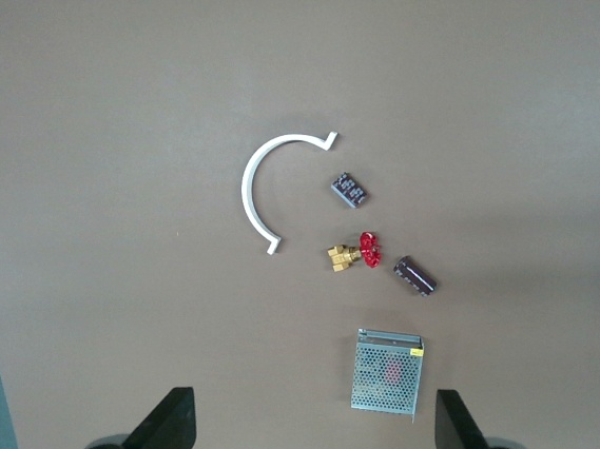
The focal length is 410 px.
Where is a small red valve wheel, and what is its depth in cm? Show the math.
Location: (371, 253)
Opposite edges: (366, 231), (373, 267)
Size in pixels = √((373 - 366)² + (267 - 231)²) = 37 px
Actual size ≈ 5.1 cm
Depth = focal length · actual size / size in pixels = 410 · 5.1 / 37 = 56.5 cm
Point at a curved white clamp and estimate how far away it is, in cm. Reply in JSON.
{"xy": [293, 137], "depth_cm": 57.7}
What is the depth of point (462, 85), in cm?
55.9
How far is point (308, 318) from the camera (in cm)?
64.7
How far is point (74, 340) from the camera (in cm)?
69.1
